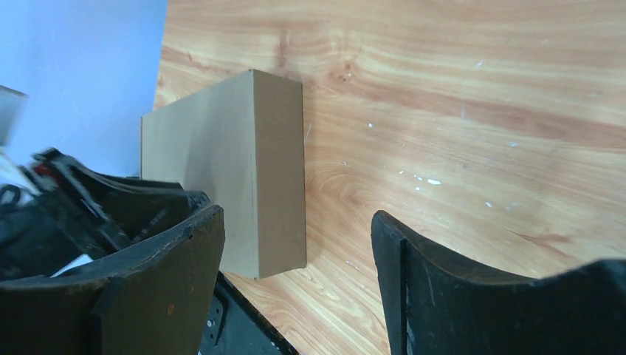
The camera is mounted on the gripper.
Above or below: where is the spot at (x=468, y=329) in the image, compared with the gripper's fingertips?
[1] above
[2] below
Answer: 2
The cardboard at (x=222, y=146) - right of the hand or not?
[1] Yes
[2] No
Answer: 2
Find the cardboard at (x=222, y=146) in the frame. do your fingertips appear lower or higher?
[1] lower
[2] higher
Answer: 1
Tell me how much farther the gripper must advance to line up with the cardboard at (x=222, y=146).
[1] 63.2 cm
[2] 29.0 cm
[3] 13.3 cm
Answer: 3
